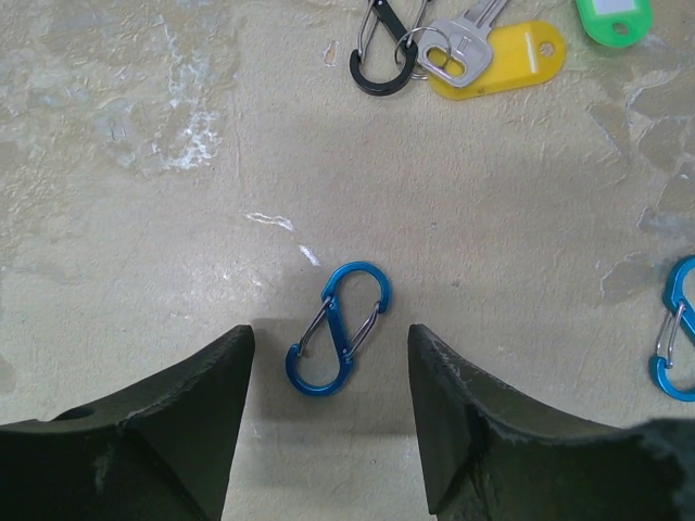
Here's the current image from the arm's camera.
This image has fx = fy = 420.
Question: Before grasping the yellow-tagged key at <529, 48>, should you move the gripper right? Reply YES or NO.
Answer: YES.

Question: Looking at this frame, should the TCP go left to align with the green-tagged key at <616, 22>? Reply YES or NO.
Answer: NO.

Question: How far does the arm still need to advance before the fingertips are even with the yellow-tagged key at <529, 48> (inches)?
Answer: Approximately 2.9 inches.

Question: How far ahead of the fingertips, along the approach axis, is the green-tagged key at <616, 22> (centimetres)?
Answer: Approximately 7.0 centimetres.

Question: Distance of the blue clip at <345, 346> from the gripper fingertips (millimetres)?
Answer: Approximately 8 millimetres.

